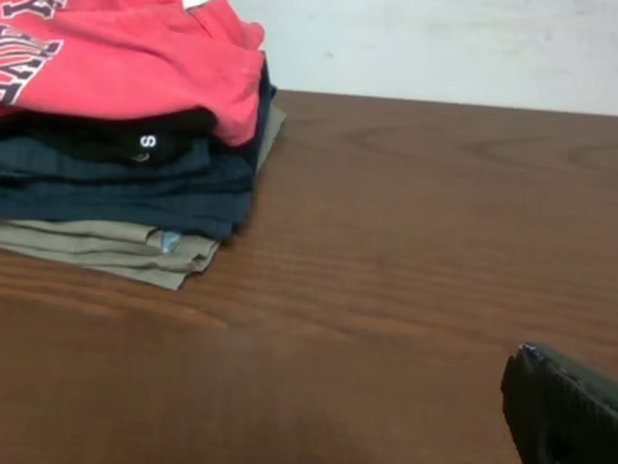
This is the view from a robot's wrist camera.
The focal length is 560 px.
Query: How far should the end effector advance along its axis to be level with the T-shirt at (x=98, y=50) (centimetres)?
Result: around 28.7 cm
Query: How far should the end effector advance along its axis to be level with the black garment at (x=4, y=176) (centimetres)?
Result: around 24.2 cm
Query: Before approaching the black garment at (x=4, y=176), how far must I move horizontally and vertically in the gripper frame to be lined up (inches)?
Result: left by 5.9 in / down by 3.1 in
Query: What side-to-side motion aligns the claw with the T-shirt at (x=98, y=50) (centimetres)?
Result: left by 9.2 cm
